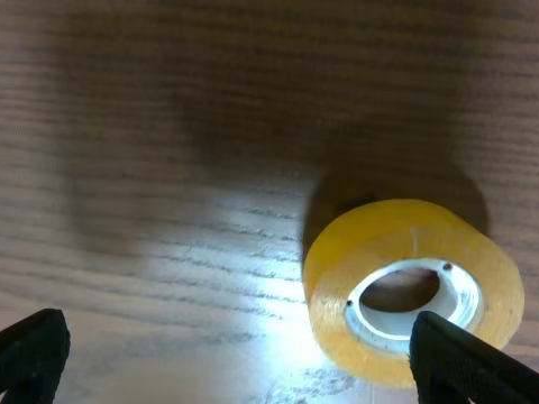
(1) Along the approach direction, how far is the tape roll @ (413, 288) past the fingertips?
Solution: 22 mm.
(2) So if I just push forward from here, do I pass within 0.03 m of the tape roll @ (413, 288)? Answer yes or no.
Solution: No.
